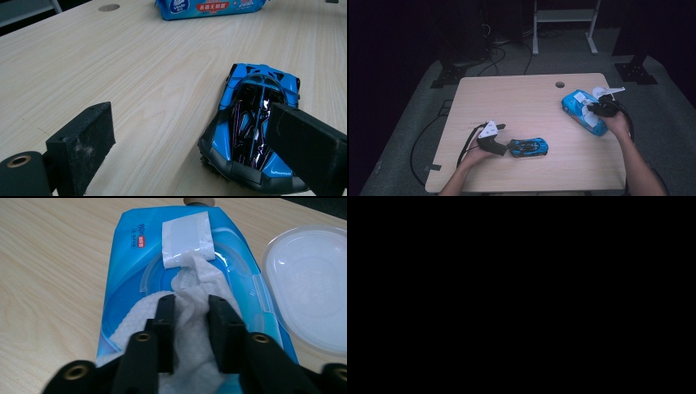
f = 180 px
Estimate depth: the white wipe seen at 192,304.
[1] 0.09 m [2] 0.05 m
1

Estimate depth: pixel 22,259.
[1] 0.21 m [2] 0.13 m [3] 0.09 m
1

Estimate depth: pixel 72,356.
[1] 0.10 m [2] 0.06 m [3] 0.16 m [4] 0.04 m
3

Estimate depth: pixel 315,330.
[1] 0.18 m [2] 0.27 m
1

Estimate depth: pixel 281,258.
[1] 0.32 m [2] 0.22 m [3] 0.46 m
2

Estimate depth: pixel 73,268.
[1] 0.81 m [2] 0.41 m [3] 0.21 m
3

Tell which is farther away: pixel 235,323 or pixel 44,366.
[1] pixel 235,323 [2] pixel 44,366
2

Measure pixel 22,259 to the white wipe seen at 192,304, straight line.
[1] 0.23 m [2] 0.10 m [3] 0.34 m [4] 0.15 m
1

